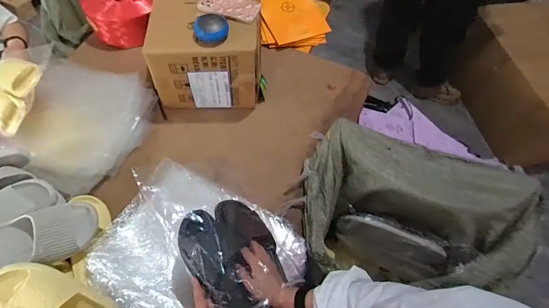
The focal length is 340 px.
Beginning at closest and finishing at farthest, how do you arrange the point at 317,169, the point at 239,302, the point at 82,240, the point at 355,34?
1. the point at 239,302
2. the point at 82,240
3. the point at 317,169
4. the point at 355,34

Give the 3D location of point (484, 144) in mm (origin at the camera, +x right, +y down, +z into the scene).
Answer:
(954, -47, 1638)

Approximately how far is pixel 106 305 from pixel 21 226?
0.749ft

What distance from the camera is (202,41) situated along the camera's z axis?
0.80 meters

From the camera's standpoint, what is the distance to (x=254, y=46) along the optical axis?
31.79 inches

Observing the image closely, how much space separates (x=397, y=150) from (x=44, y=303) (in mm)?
828

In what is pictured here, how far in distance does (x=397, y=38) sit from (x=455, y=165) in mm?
1072

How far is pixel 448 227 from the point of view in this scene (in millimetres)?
833

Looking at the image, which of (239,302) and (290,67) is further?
(290,67)

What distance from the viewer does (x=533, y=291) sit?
1.36 meters

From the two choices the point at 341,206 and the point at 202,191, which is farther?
the point at 341,206

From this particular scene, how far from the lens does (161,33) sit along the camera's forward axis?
81.5 cm

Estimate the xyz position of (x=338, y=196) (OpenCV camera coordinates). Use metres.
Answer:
(0.167, 0.112, 0.913)

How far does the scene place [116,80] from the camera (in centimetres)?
99.9

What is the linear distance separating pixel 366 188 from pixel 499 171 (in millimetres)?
313

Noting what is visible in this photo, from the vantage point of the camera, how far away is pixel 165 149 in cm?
94.2

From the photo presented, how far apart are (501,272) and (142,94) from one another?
1.02 metres

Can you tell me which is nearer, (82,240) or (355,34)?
(82,240)

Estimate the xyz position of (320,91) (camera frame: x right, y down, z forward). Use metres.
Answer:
(0.124, -0.176, 0.951)

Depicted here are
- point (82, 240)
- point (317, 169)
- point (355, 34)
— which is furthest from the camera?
point (355, 34)

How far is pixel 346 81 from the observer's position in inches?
40.92

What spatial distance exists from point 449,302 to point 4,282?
70.7 cm

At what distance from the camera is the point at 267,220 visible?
0.79 metres
